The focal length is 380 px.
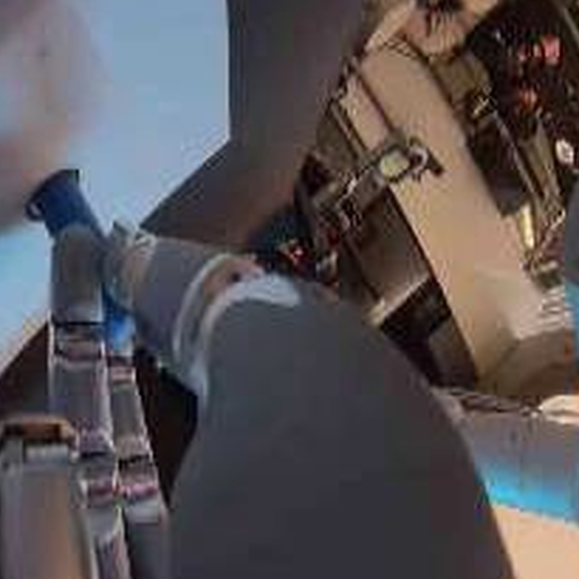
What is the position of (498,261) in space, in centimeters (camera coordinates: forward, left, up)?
(259.0, -149.3, 21.4)

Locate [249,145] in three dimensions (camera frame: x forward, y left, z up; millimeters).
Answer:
(270, 26, 83)

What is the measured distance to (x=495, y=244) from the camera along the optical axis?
8.431ft

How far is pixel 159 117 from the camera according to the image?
148 millimetres

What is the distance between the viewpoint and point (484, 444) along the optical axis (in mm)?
438

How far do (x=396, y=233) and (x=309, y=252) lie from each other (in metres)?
1.028

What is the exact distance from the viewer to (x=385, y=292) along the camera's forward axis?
151.9cm

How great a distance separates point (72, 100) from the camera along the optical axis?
98 mm

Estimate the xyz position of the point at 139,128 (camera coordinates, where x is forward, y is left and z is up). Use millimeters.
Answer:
(142, 57, 54)

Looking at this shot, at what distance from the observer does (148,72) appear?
121 mm

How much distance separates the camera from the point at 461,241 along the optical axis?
257.9 centimetres

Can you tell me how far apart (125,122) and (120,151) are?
13mm

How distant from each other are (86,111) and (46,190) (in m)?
0.025

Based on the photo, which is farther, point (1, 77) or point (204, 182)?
point (204, 182)

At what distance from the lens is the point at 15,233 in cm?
11.3

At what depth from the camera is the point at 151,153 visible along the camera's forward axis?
16.6 centimetres

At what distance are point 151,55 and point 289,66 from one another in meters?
0.117

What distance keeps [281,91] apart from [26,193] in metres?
0.170
